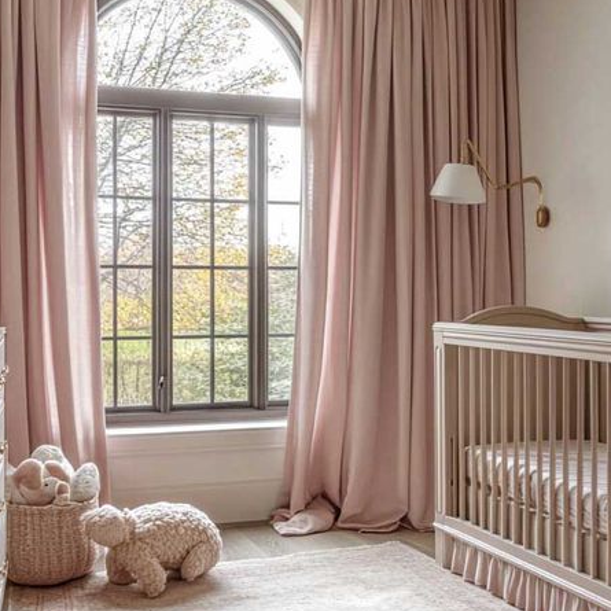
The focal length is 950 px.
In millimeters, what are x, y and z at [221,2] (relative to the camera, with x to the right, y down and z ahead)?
(-365, -1332, 4218)

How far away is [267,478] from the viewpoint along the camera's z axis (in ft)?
13.2

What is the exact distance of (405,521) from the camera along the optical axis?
3.95 metres

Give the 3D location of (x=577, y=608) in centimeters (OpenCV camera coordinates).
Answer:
(74, 83, 254)

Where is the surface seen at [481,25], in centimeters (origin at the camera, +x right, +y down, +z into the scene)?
(76, -121, 410)

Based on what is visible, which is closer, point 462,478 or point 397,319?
point 462,478

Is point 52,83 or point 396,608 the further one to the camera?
point 52,83

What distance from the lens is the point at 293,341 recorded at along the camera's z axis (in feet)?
13.8

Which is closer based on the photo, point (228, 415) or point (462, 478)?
point (462, 478)

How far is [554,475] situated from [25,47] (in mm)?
2421

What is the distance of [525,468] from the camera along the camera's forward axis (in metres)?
2.81

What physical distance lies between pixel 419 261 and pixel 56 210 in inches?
57.6

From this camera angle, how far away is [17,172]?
3528 millimetres

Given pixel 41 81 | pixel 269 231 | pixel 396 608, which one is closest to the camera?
pixel 396 608

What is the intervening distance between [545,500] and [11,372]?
1.94 m

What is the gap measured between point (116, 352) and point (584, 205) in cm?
202

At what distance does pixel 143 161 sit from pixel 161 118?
20cm

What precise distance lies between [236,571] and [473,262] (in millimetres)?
1675

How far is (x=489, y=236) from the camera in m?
4.08

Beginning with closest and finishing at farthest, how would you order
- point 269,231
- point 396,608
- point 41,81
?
point 396,608
point 41,81
point 269,231

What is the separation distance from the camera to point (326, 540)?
370cm

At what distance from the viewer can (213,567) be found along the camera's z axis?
3.26 meters

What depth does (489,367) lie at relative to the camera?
3.17m
